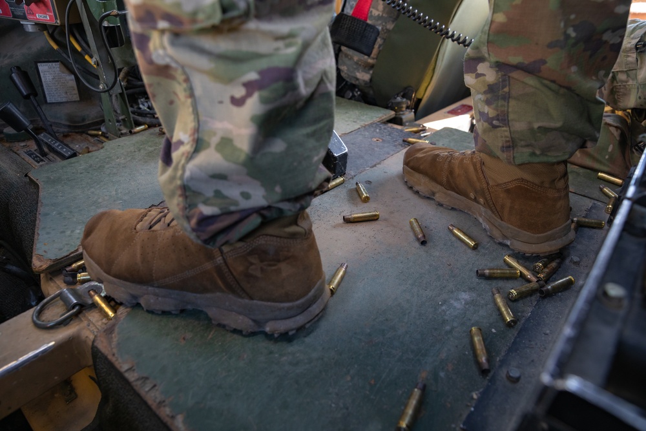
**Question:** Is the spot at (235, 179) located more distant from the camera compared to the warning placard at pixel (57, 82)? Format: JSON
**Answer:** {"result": false}

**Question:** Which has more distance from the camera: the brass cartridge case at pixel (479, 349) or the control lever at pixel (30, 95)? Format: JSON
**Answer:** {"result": "control lever"}

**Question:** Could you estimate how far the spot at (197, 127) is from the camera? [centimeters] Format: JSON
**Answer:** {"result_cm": 38.1}

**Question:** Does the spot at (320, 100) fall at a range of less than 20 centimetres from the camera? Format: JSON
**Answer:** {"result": false}

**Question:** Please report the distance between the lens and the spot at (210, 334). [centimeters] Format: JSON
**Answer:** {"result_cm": 47.9}

